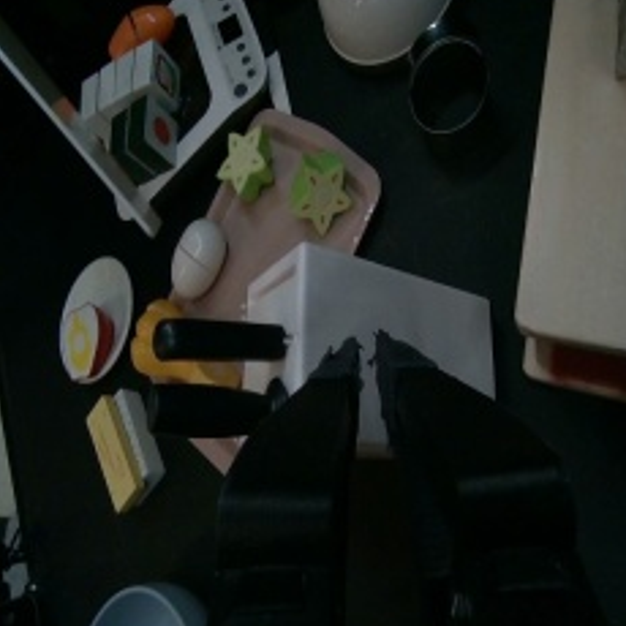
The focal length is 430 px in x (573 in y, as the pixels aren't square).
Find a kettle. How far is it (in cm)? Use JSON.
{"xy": [374, 12], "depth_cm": 32.1}
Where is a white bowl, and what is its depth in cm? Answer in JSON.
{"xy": [151, 619], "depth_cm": 32.6}
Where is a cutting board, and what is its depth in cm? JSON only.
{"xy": [608, 265], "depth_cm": 17.1}
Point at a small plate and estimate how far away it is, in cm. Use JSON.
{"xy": [104, 284], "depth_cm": 43.8}
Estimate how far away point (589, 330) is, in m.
0.170
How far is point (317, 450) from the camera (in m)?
0.083
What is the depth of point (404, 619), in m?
0.273
